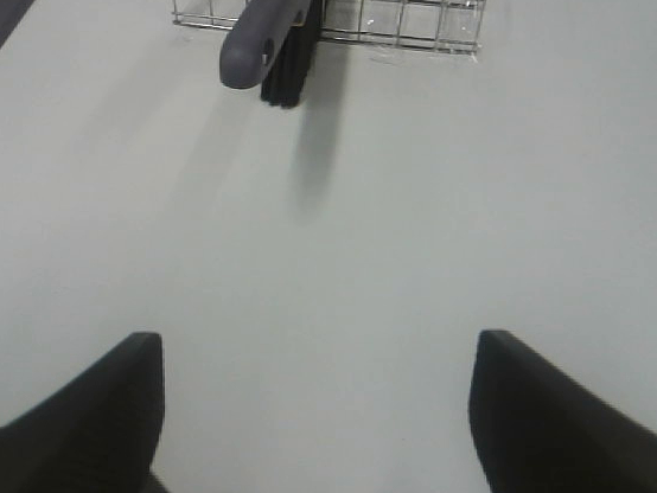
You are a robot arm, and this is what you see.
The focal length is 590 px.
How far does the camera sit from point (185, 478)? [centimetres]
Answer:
33.1 centimetres.
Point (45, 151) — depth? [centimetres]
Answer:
Maybe 47.1 centimetres.
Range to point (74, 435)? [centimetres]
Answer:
Approximately 8.0 centimetres.
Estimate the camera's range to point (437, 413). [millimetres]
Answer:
Around 356 millimetres.
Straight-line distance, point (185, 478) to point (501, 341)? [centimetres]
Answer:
About 26.8 centimetres apart.
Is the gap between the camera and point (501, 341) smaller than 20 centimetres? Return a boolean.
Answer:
true
